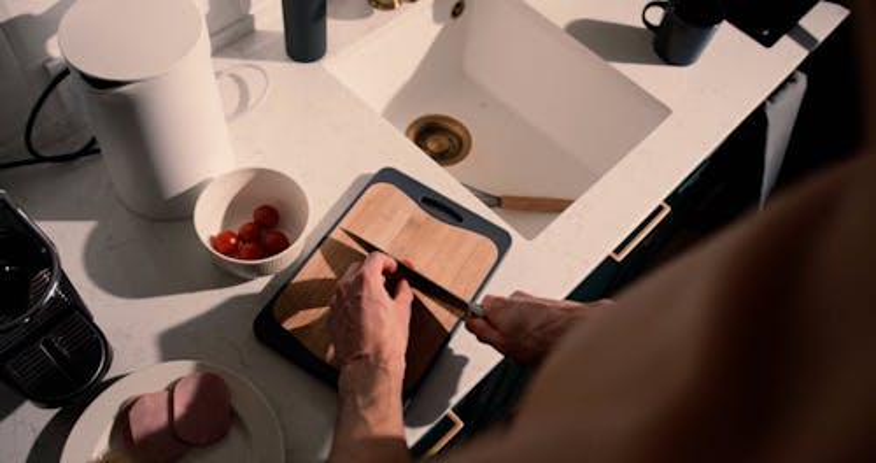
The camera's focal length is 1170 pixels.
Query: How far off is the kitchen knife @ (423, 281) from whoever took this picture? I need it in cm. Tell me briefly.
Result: Along the camera's viewing axis, the kitchen knife @ (423, 281) is 140.1 cm out.
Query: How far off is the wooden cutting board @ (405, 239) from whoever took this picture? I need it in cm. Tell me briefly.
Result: Along the camera's viewing axis, the wooden cutting board @ (405, 239) is 147.1 cm out.
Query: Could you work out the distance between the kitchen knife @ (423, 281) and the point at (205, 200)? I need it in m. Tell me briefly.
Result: The kitchen knife @ (423, 281) and the point at (205, 200) sit about 0.275 m from each other.
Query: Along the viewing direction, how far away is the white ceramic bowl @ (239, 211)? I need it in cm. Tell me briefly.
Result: Relative to the camera, the white ceramic bowl @ (239, 211) sits at a depth of 143.9 cm.
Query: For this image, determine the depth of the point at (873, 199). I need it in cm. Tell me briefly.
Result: The point at (873, 199) is at a depth of 69.7 cm.
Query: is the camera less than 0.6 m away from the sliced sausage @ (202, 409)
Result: Nope
